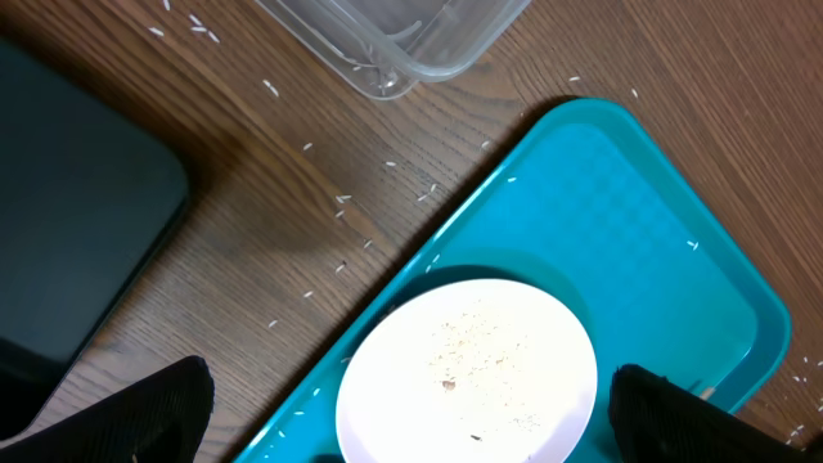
Operator: Out of reach or not: with a 300 millimeters straight-line reach from the fingertips, is the round white plate at (470, 385) out of reach?
A) Yes B) No
Robot: B) No
Operator: As seen in the frame, should the round white plate at (470, 385) be carried up or down to reach the teal tray at (584, 220)?
A) up B) down
Robot: A) up
Operator: Choose right or left: which side of the gripper is the teal tray at (584, 220) on in the image?
A) left B) right
Robot: B) right
